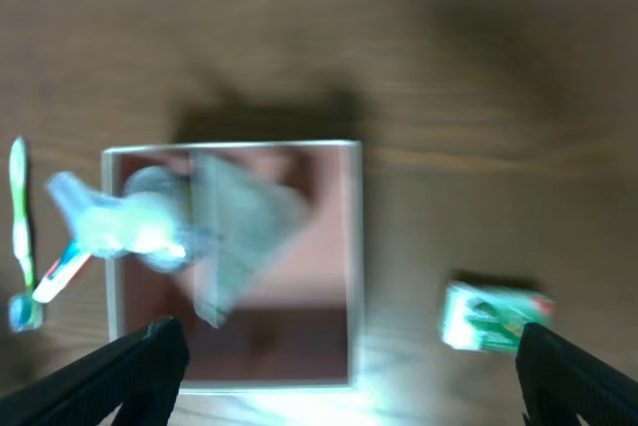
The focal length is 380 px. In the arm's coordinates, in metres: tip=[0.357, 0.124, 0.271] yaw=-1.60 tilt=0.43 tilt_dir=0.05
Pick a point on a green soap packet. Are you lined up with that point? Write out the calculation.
Green soap packet: at (487, 314)
Going straight down, the gripper lands at: (358, 246)
Gap right in the image ~ 0.117 m
Gap up in the image ~ -0.057 m
Image right, in the arm's axes = (cos(yaw), sin(yaw)) = (cos(-1.60), sin(-1.60)) = (-0.029, -1.000)
Image up, in the arm's axes = (-sin(yaw), cos(yaw)) = (1.000, -0.029)
Move = gap right * image right + gap up * image up = 0.117 * (-0.029, -1.000) + (-0.057) * (1.000, -0.029) = (-0.060, -0.115) m
New position = tip + move = (0.357, 0.124) + (-0.060, -0.115) = (0.297, 0.009) m
Distance to move = sqrt((-0.060)**2 + (-0.115)**2) = 0.130 m
Lined up (within 0.02 m)? 0.130 >= 0.02, so no
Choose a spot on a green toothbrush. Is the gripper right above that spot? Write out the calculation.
Green toothbrush: at (25, 309)
Going straight down, the gripper lands at: (358, 246)
Gap right in the image ~ -0.342 m
Gap up in the image ~ -0.070 m
Image right, in the arm's axes = (cos(yaw), sin(yaw)) = (cos(-1.60), sin(-1.60)) = (-0.029, -1.000)
Image up, in the arm's axes = (-sin(yaw), cos(yaw)) = (1.000, -0.029)
Move = gap right * image right + gap up * image up = -0.342 * (-0.029, -1.000) + (-0.070) * (1.000, -0.029) = (-0.060, 0.344) m
New position = tip + move = (0.357, 0.124) + (-0.060, 0.344) = (0.297, 0.468) m
Distance to move = sqrt((-0.060)**2 + 0.344**2) = 0.349 m
Lined up (within 0.02 m)? 0.349 >= 0.02, so no
